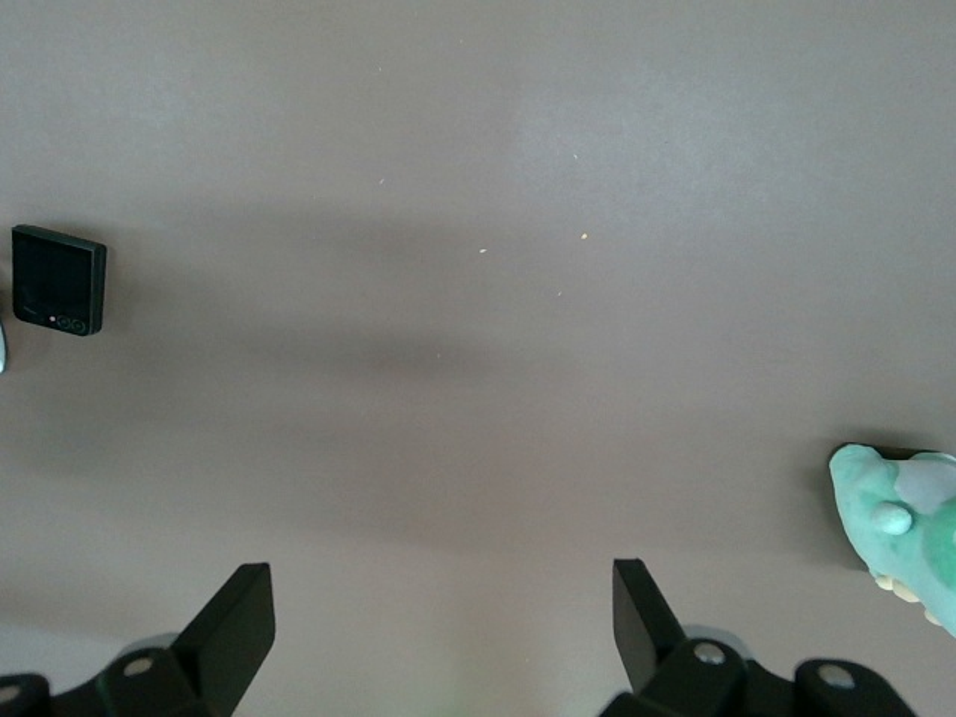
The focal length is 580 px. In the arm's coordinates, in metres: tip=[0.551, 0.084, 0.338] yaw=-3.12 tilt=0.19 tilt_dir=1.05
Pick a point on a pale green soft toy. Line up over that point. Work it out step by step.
Pale green soft toy: at (902, 531)
Spot straight below the gripper: (503, 321)
Gap right in the picture ~ 0.296 m
Gap up in the picture ~ -0.133 m
Picture right, in the arm's axes = (cos(yaw), sin(yaw)) = (cos(-3.12), sin(-3.12)) = (-1.000, -0.022)
Picture up, in the arm's axes = (-sin(yaw), cos(yaw)) = (0.022, -1.000)
Move = gap right * picture right + gap up * picture up = 0.296 * (-1.000, -0.022) + (-0.133) * (0.022, -1.000) = (-0.299, 0.126) m
New position = tip + move = (0.551, 0.084) + (-0.299, 0.126) = (0.252, 0.210) m
Distance to move = sqrt((-0.299)**2 + 0.126**2) = 0.324 m
Lined up before the move (within 0.02 m)? 0.324 >= 0.02, so no
